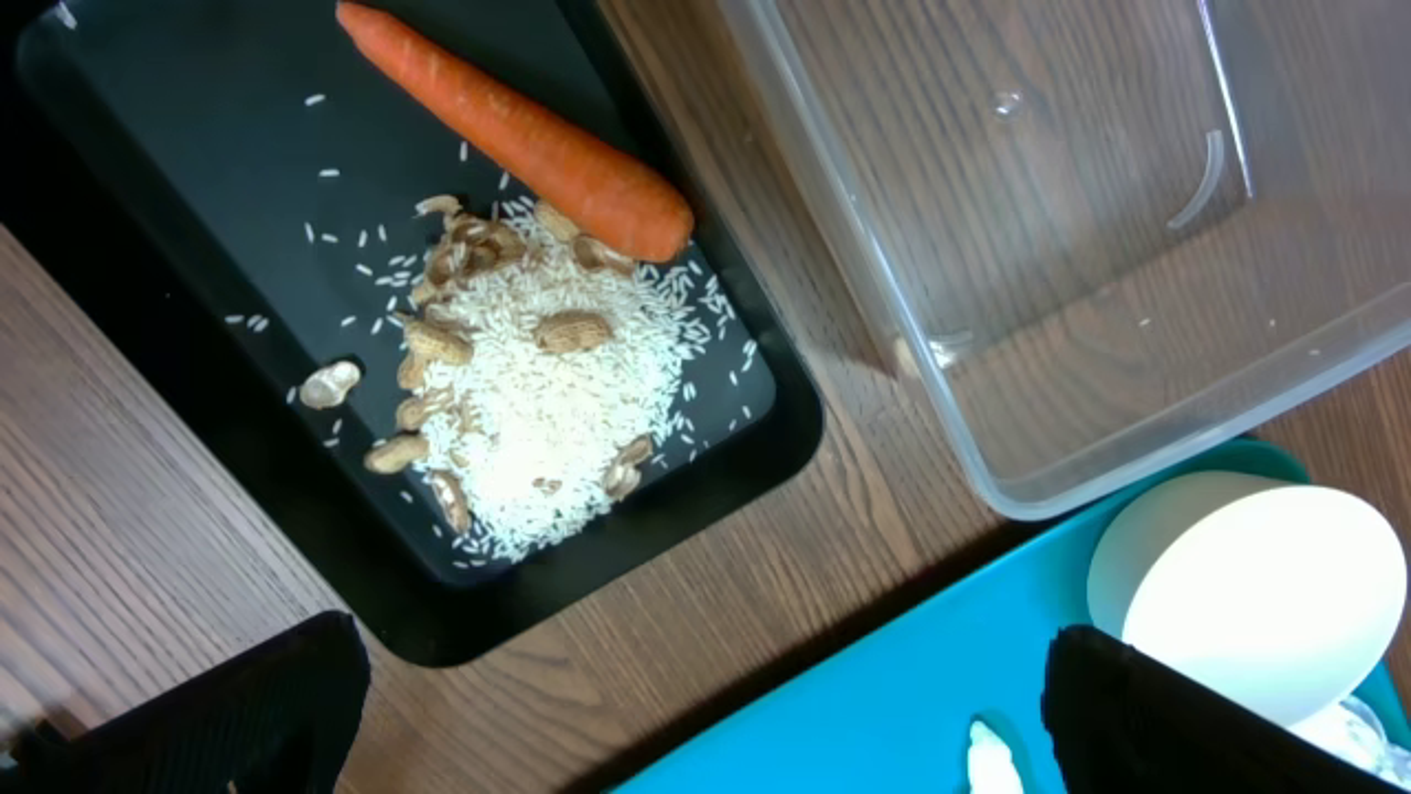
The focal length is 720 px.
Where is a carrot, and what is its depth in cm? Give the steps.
Location: (614, 197)
Endpoints: (490, 158), (527, 100)
Span in pixels = sqrt((527 - 490)^2 + (158 - 100)^2) = 69 px
Actual span ≈ 2.2 cm
Depth = focal length * actual span / span in pixels = 720 * 2.2 / 69 = 23.0 cm
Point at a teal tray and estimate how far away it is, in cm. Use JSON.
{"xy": [860, 728], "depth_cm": 34.5}
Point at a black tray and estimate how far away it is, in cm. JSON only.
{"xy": [173, 84], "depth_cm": 24.0}
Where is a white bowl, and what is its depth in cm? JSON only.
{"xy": [1246, 576], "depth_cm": 28.6}
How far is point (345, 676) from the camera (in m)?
0.090
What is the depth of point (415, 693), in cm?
31.9
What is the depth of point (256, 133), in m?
0.246
